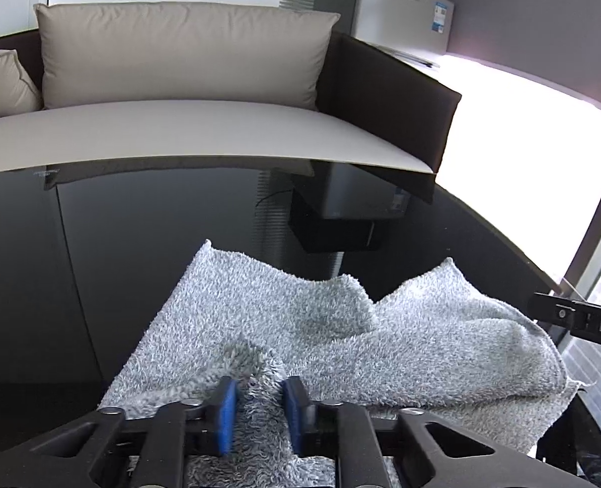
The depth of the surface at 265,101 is 45.1 inches.
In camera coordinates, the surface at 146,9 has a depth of 35.9 inches.
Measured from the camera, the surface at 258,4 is 49.0 inches away.
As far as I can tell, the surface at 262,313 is 8.6 inches from the camera.
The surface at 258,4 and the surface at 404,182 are 46.0 inches apart.
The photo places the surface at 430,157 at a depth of 34.0 inches.
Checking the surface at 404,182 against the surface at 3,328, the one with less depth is the surface at 3,328.
